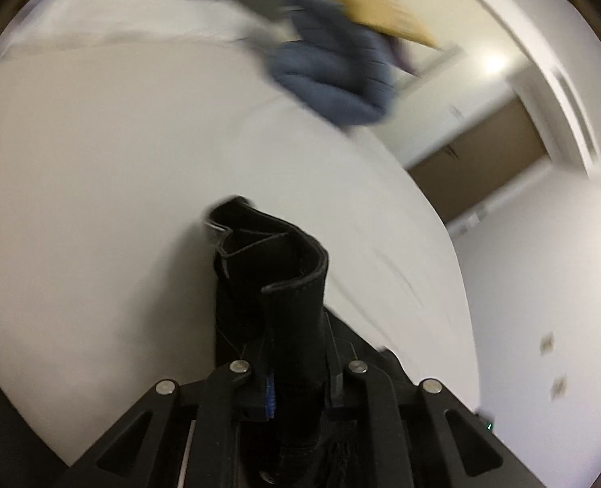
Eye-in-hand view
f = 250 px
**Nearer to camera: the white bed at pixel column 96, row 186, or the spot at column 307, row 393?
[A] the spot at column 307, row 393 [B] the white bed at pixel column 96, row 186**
[A]

